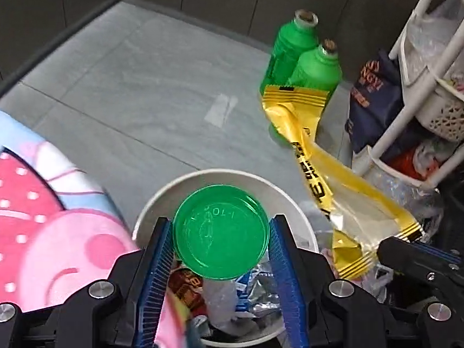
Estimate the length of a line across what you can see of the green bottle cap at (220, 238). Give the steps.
True size ≈ 3.9 cm
Edges: (220, 185), (220, 279)
Size in pixels = 279 - 185 = 94 px
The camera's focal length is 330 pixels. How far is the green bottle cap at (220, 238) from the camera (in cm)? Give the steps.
Depth = focal length × true size / size in pixels = 330 × 3.9 / 94 = 13.7 cm
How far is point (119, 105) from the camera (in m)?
1.024
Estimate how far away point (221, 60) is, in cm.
123.4
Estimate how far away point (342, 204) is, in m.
0.171
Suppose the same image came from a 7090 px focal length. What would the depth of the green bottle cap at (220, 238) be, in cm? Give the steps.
Depth = focal length × true size / size in pixels = 7090 × 3.9 / 94 = 294.2 cm
